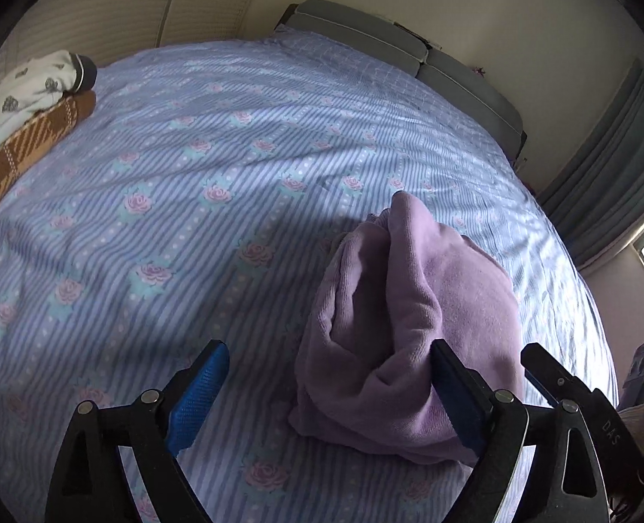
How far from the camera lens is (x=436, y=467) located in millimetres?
131

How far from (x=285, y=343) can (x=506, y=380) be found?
14.2 centimetres

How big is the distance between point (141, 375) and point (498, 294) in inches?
9.49

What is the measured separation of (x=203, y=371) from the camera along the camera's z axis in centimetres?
8.3

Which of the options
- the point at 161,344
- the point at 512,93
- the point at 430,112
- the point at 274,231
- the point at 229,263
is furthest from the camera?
the point at 512,93

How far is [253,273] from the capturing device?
0.168 metres

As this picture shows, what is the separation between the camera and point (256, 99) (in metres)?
0.325

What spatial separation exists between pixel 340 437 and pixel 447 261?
13.7 cm

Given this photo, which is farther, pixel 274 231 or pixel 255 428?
pixel 274 231

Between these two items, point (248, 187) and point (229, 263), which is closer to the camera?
point (229, 263)

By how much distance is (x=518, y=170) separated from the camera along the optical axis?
5.650ft

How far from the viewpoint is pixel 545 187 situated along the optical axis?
1698 mm

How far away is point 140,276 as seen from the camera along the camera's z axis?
0.439 ft

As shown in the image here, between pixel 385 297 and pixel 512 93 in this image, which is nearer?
pixel 385 297

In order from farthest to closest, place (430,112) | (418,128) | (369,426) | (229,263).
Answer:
(430,112), (418,128), (229,263), (369,426)

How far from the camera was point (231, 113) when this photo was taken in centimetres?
27.3

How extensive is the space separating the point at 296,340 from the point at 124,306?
0.107 m

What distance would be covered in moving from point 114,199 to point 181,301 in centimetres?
10.7

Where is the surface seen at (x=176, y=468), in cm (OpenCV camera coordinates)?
(-3.4, 4.8, 4.0)

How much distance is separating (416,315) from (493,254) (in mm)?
261

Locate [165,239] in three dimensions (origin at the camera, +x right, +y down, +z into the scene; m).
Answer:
(-0.105, -0.016, 0.155)

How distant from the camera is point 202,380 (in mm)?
81

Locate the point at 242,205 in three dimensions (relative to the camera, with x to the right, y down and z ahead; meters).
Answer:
(-0.062, -0.044, 0.196)
